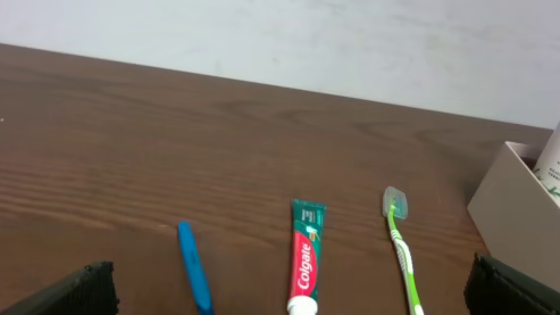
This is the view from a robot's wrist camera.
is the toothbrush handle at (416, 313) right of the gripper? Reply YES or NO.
YES.
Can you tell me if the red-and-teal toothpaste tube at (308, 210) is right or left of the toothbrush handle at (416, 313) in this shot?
Left.
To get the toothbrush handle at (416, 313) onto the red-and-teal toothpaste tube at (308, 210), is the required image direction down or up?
Up.
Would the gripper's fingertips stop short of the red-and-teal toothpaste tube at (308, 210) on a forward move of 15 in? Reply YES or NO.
NO.
